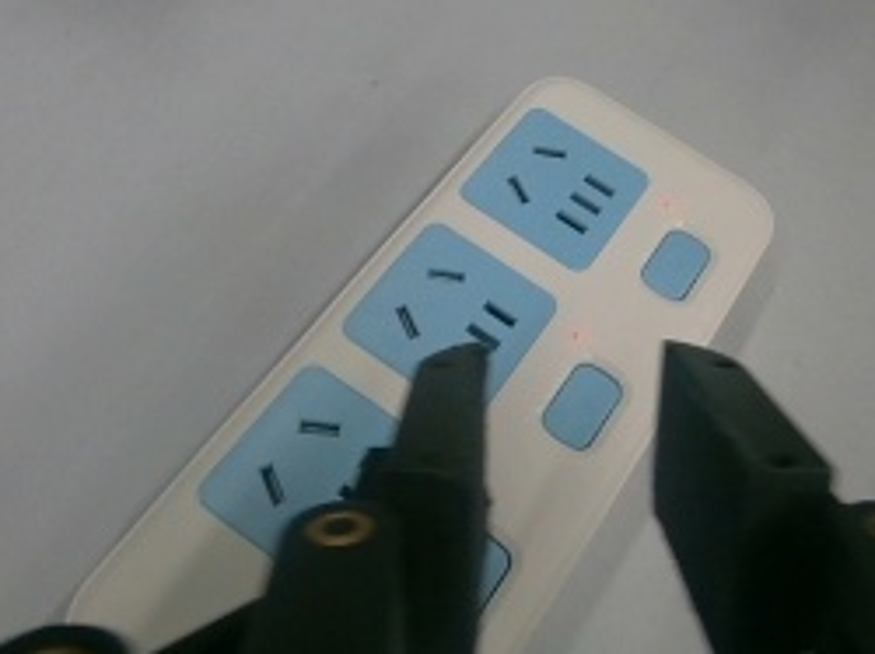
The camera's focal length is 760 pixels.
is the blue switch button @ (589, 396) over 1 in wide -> no
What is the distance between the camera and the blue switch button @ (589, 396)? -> 15.5 cm
